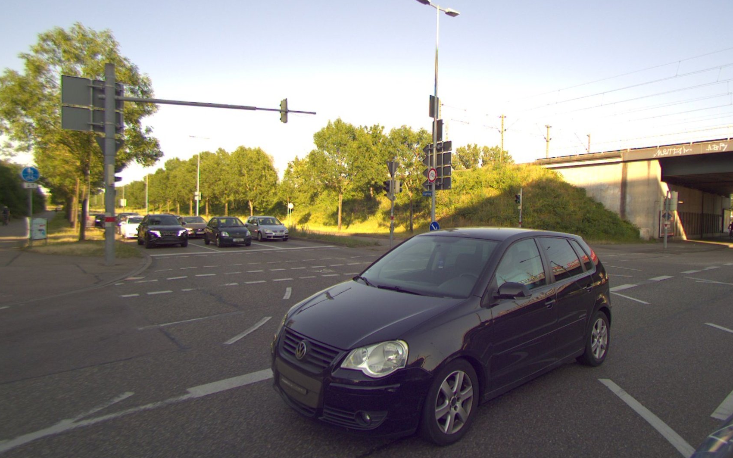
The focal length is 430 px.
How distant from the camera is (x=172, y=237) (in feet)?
68.8

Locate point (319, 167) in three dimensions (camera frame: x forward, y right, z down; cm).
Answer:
(3858, -423, -533)

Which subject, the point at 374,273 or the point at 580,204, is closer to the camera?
the point at 374,273

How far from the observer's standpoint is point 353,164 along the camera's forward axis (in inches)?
1528

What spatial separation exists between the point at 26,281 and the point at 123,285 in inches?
92.8

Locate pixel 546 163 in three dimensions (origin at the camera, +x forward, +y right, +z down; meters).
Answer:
(39.35, 16.78, -5.85)

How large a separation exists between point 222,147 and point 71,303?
66.0 m

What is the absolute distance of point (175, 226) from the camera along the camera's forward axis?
2146 centimetres

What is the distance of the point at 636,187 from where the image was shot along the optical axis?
33029 millimetres

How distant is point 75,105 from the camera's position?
44.6 ft

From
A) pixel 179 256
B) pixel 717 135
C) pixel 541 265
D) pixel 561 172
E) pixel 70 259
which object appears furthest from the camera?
pixel 561 172

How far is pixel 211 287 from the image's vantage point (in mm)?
9585

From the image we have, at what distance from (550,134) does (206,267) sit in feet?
197

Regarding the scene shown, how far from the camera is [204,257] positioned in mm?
16462

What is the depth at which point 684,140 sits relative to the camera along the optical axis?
101ft

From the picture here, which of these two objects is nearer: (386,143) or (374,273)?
(374,273)

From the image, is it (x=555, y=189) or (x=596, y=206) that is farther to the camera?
(x=555, y=189)

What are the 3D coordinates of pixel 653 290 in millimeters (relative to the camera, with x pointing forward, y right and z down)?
(9324, 6359, 1315)

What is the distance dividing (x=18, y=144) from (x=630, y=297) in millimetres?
22641

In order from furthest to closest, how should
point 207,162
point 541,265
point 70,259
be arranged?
point 207,162 > point 70,259 > point 541,265

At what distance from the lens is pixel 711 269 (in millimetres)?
13586

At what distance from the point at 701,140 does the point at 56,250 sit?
1501 inches

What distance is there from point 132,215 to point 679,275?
29545 mm
